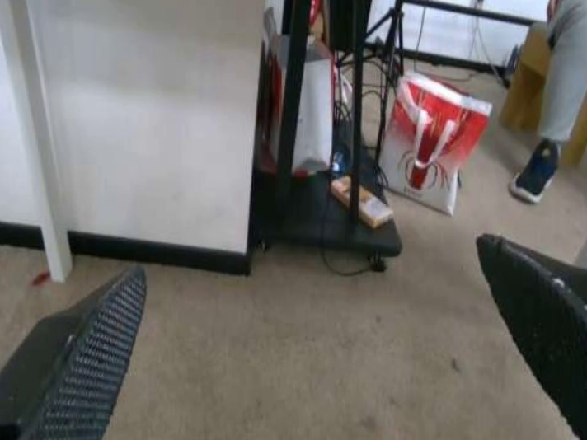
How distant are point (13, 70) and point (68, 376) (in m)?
0.792

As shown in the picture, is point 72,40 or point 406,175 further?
point 406,175

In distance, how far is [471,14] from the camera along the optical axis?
2553 mm

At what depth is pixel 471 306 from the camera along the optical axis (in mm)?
1093

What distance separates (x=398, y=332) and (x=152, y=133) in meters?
0.666

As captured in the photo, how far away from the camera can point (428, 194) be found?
1.400 metres

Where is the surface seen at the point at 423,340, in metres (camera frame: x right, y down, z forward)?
(0.311, 0.219, 0.971)

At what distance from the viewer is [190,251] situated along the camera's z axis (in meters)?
0.978

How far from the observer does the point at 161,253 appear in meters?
0.975

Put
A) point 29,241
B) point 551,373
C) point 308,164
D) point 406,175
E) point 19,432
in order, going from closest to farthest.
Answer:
point 19,432
point 551,373
point 29,241
point 308,164
point 406,175

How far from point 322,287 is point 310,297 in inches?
2.05

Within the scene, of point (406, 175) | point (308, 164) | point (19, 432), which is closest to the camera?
point (19, 432)

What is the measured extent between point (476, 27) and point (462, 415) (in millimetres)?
2501

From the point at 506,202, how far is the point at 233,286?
1.127 m

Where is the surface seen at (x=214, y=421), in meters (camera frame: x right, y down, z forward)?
(-0.145, 0.280, 0.729)

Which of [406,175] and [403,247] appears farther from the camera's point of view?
[406,175]

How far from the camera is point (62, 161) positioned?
0.868 meters

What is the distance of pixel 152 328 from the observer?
0.850 metres

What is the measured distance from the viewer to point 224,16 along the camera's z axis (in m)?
0.773

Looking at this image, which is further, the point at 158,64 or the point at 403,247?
the point at 403,247

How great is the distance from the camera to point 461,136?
4.263 feet

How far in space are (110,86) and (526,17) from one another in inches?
104.99

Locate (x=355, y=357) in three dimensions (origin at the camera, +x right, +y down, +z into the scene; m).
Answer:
(0.139, 0.231, 0.897)
